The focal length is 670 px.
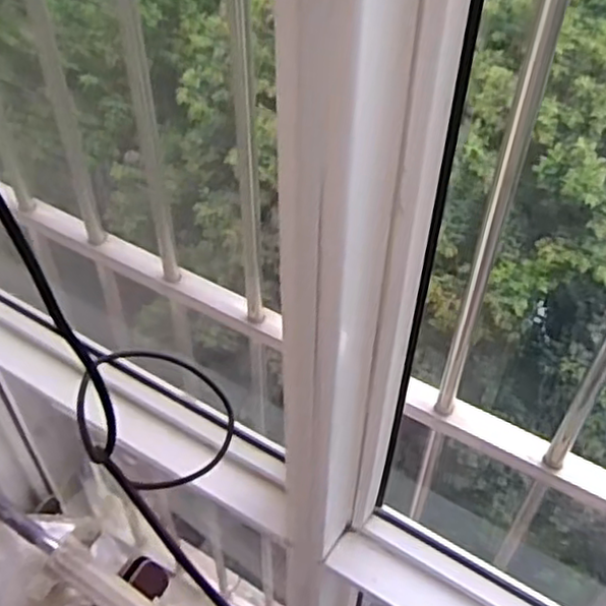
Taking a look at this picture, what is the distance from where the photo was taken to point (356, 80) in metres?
0.305

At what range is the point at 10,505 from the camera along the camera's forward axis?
49.85 inches

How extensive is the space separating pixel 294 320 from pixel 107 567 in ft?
3.129

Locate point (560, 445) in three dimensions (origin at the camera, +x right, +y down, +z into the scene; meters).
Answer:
(0.250, 0.136, 0.639)

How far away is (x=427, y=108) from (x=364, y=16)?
0.070 m

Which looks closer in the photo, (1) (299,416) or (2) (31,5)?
(1) (299,416)

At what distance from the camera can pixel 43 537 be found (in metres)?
1.212

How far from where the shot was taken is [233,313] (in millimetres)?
819

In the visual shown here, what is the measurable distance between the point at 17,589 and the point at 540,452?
0.957m

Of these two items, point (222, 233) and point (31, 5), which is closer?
point (31, 5)

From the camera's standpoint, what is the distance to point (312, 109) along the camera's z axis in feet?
1.074

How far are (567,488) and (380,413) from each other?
0.240 metres

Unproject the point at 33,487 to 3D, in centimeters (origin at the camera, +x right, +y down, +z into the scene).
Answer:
(-48.1, 32.8, 131.4)

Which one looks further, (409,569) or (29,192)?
(29,192)

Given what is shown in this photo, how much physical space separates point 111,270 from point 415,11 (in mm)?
680

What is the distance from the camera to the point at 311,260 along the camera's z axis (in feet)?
1.319

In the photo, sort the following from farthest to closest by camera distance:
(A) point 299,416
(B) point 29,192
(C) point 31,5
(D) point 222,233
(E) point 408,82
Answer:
(B) point 29,192
(D) point 222,233
(C) point 31,5
(A) point 299,416
(E) point 408,82

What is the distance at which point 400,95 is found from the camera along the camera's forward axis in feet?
1.118

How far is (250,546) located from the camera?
1.371 meters

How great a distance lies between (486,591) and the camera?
68.6 cm

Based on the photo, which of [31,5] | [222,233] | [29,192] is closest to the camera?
[31,5]

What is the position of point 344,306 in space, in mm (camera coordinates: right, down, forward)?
(28, 1, 428)

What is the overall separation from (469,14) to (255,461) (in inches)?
21.21
